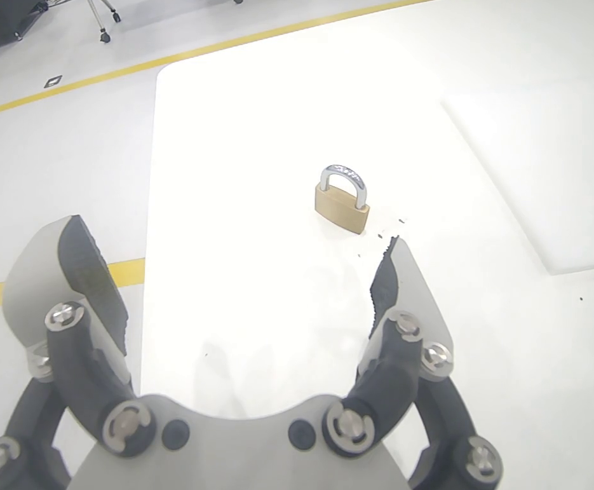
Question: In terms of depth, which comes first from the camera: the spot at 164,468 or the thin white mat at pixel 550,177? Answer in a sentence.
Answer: From the camera's viewpoint, the closer of the spot at 164,468 and the thin white mat at pixel 550,177 is the spot at 164,468.

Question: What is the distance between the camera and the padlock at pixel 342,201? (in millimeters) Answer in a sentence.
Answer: The range from the camera to the padlock at pixel 342,201 is 243 millimeters.

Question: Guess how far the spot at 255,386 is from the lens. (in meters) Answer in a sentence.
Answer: The spot at 255,386 appears at a camera distance of 0.210 meters.

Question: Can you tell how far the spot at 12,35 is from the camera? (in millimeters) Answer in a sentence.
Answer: The range from the camera to the spot at 12,35 is 2282 millimeters.

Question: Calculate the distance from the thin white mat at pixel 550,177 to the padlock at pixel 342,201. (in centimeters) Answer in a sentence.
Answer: The segment joining the thin white mat at pixel 550,177 and the padlock at pixel 342,201 has a length of 18.3 centimeters.

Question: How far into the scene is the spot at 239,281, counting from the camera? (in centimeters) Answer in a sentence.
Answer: The distance between the lens and the spot at 239,281 is 24.5 centimeters.

